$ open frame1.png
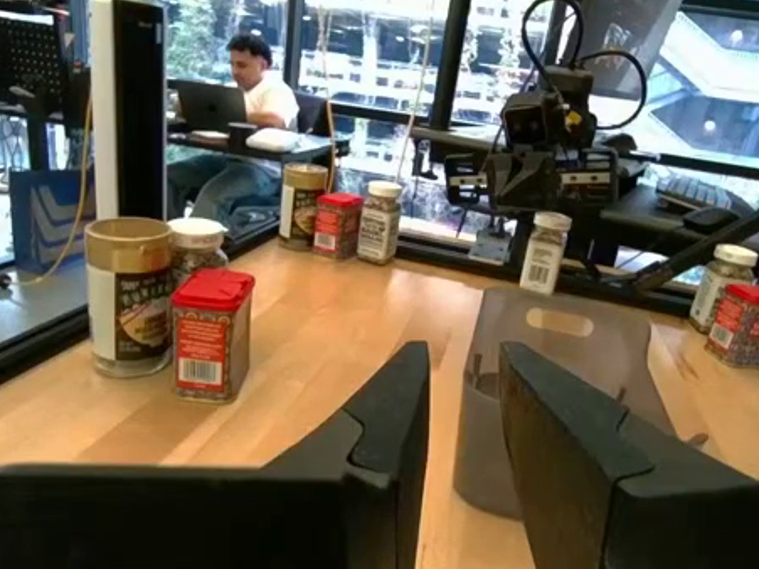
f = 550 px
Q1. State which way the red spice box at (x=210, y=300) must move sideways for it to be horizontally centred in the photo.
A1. right

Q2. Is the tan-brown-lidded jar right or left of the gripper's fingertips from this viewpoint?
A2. left

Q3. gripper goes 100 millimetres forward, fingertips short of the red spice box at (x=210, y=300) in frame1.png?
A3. yep

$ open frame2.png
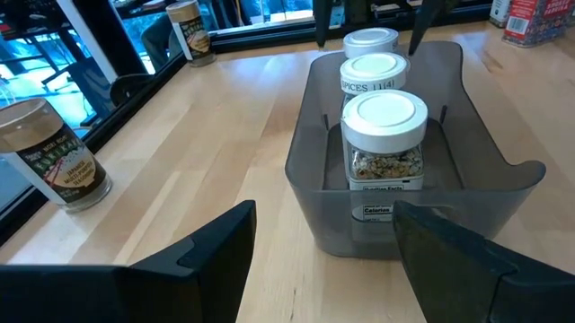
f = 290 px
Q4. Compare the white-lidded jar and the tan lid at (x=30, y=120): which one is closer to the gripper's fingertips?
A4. the white-lidded jar

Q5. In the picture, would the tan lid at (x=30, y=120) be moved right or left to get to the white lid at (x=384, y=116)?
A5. right

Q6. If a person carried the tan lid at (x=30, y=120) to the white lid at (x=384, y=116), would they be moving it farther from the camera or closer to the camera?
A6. closer

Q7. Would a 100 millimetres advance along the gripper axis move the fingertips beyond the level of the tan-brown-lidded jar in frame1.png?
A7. nope

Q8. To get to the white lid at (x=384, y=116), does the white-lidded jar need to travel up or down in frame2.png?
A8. down

